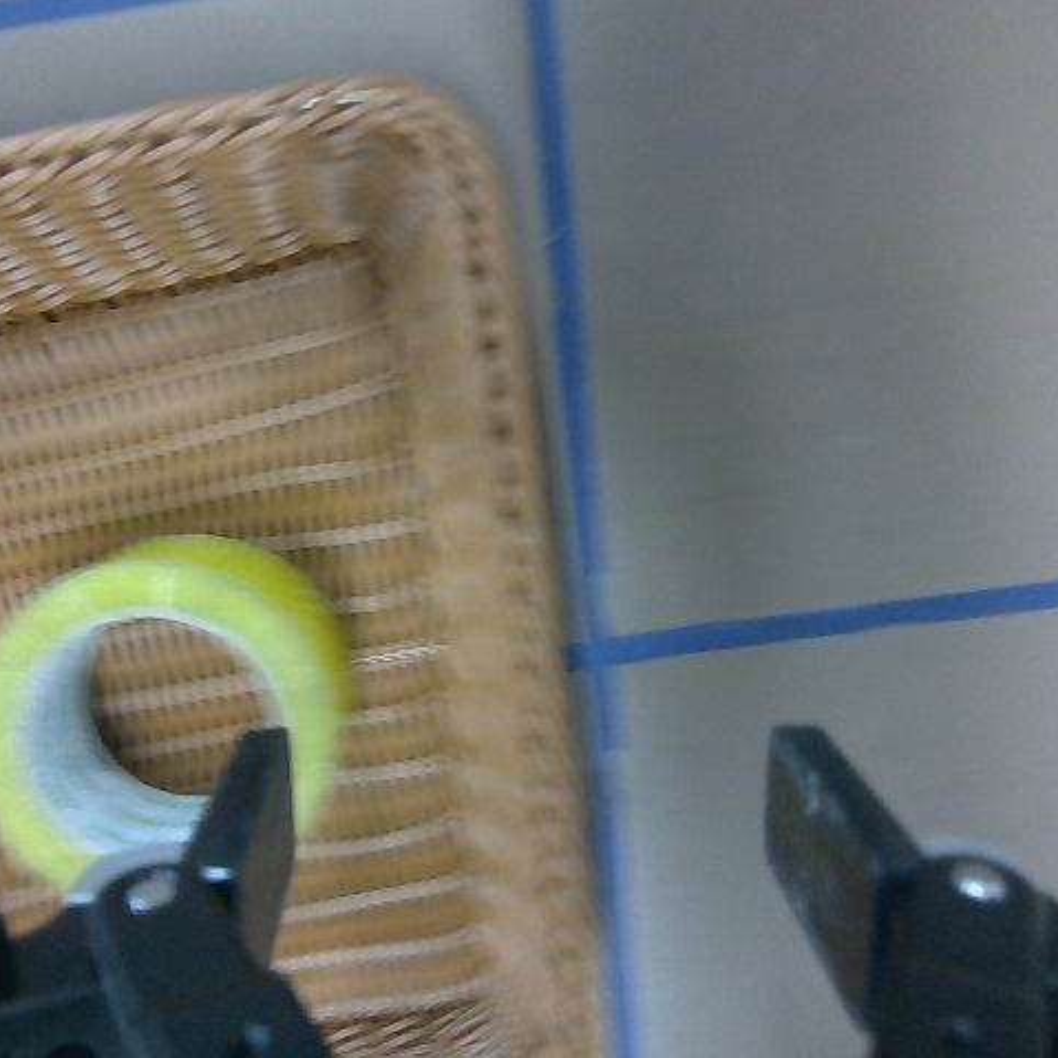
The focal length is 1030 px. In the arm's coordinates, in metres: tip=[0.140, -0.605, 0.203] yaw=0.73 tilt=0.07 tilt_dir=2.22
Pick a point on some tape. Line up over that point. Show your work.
Tape: pixel (65, 805)
Spot straight below the gripper: (505, 593)
Gap right in the image ~ -0.142 m
Gap up in the image ~ -0.072 m
Image right, in the arm's axes = (cos(yaw), sin(yaw)) = (cos(0.73), sin(0.73)) = (0.745, 0.667)
Image up, in the arm's axes = (-sin(yaw), cos(yaw)) = (-0.667, 0.745)
Move = gap right * image right + gap up * image up = -0.142 * (0.745, 0.667) + (-0.072) * (-0.667, 0.745) = (-0.058, -0.148) m
Goal = tip + move = (0.140, -0.605) + (-0.058, -0.148) = (0.082, -0.753) m
Distance to move = sqrt((-0.058)**2 + (-0.148)**2) = 0.159 m
Already lined up (within 0.02 m)? 0.159 >= 0.02, so no
